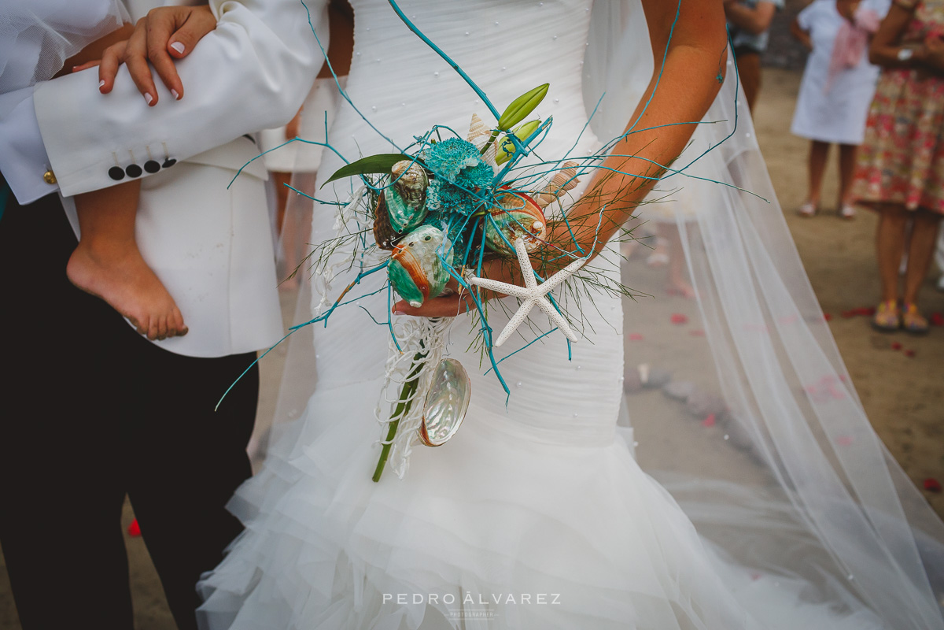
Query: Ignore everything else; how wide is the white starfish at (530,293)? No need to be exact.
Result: 102 millimeters
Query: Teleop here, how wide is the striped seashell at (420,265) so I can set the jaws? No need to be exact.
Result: 57 millimeters
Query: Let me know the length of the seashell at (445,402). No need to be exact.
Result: 95 millimeters
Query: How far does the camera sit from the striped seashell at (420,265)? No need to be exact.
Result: 785 millimeters
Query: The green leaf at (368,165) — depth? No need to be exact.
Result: 849 millimeters
